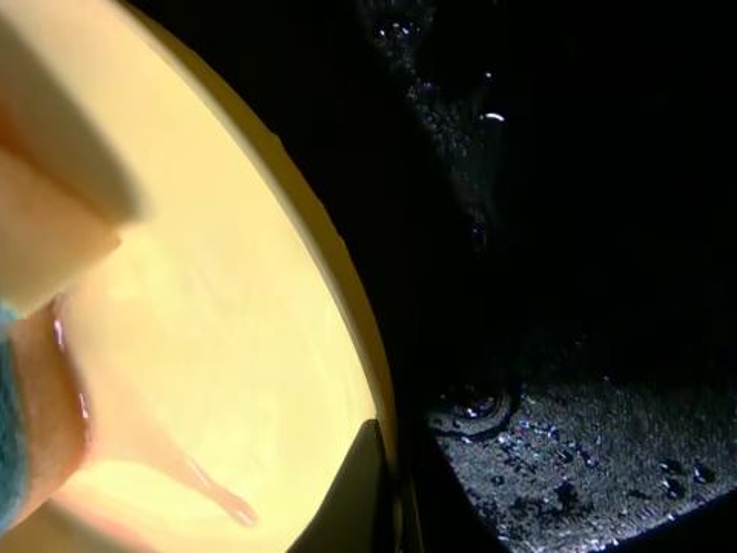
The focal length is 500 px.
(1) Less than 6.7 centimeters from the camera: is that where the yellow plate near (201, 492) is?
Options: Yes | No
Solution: No
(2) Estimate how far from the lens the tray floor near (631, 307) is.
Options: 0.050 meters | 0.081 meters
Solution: 0.081 meters
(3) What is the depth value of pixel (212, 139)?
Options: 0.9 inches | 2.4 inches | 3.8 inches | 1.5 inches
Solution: 3.8 inches
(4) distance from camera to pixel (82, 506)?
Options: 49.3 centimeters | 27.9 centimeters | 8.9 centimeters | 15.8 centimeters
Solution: 15.8 centimeters
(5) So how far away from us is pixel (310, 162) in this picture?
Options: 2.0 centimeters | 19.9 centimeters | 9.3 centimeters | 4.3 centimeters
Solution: 9.3 centimeters
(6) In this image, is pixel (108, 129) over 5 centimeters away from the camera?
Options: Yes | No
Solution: Yes
